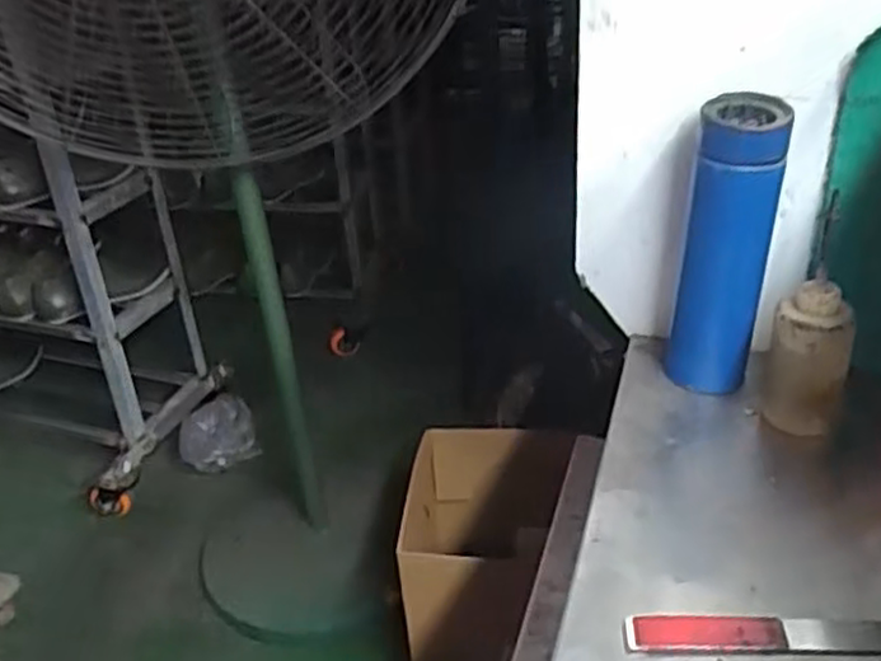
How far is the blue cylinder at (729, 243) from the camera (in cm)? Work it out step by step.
Opposite edges: (752, 92), (702, 394)
Actual span ≈ 23.6 cm
Apparent span = sqrt((752 - 702)^2 + (394 - 92)^2) = 306 px
Focal length ≈ 870 px
Distance = focal length * actual span / apparent span = 870 * 23.6 / 306 = 67.1 cm
